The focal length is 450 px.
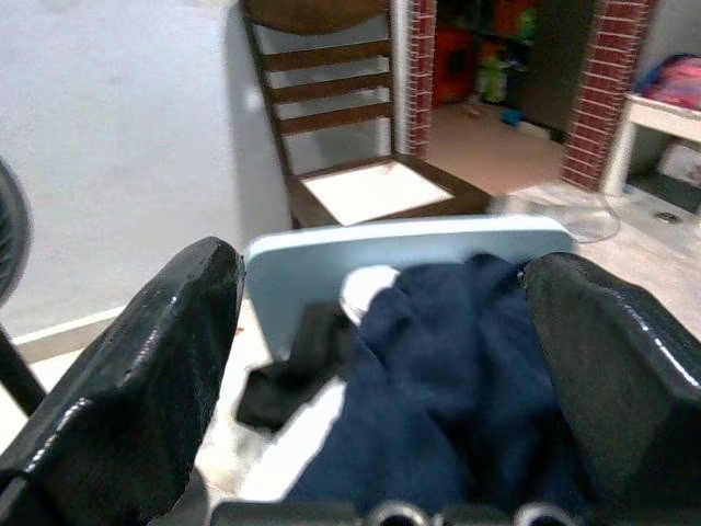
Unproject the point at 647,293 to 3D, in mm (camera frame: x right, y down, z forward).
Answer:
(51, 6, 74)

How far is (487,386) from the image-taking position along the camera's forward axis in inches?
9.91

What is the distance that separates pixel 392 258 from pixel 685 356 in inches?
18.27

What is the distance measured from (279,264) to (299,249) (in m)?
0.031

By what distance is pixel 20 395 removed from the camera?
0.652 metres

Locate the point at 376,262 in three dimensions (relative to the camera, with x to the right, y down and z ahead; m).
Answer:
(0.033, 0.008, 0.528)

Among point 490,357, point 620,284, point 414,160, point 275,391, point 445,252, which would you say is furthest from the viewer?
point 414,160

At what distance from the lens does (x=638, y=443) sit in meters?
0.067

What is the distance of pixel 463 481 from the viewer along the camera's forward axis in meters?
0.204

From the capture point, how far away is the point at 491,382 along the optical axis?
252 millimetres

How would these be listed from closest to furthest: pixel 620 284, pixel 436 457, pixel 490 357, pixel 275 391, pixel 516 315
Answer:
1. pixel 620 284
2. pixel 436 457
3. pixel 490 357
4. pixel 516 315
5. pixel 275 391

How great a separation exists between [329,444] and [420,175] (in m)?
1.006

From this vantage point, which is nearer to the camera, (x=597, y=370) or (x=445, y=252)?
(x=597, y=370)

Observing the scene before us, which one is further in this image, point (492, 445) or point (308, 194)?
point (308, 194)

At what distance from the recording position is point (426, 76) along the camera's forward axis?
1.349 metres

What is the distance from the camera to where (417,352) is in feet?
0.916

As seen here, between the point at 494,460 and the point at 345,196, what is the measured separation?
2.975ft

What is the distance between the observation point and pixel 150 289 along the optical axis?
72mm

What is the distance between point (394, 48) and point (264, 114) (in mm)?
406

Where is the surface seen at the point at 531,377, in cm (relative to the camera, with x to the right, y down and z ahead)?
(10.6, 7.0, 25.4)

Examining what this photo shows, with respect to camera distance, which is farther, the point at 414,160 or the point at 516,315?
the point at 414,160

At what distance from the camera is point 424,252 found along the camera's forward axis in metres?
0.524

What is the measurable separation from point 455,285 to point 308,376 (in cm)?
17.0
